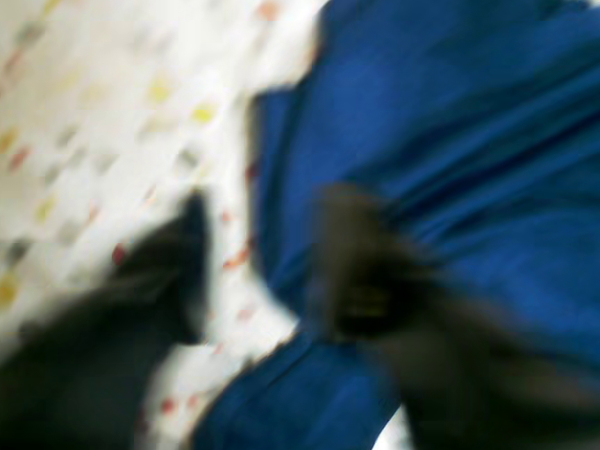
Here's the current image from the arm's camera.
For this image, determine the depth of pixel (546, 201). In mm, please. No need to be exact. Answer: 224
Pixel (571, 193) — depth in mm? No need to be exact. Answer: 227
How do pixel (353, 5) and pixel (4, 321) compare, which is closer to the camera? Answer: pixel (4, 321)
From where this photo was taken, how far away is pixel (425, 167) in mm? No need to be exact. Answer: 206
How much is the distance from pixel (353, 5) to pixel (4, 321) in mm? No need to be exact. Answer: 244
